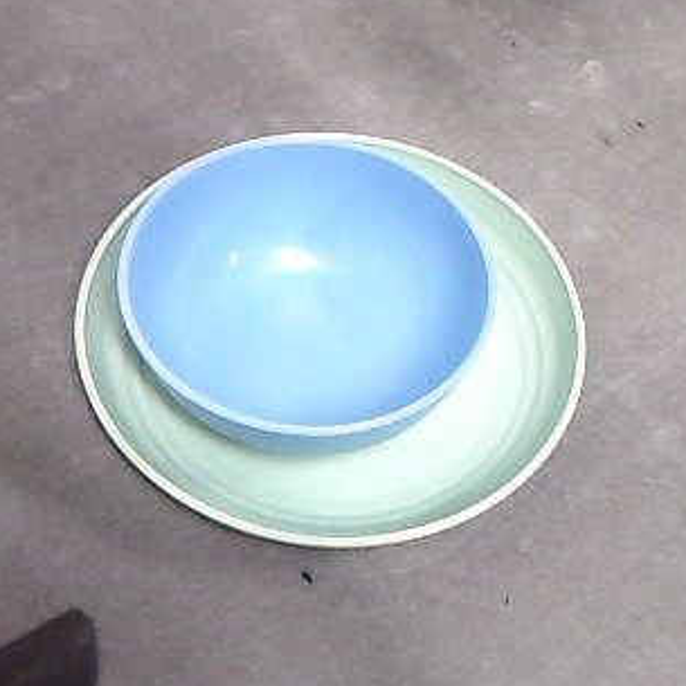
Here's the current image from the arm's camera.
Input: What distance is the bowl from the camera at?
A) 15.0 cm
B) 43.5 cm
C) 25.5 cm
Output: B
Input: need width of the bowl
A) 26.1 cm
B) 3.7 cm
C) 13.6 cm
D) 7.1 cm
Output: C
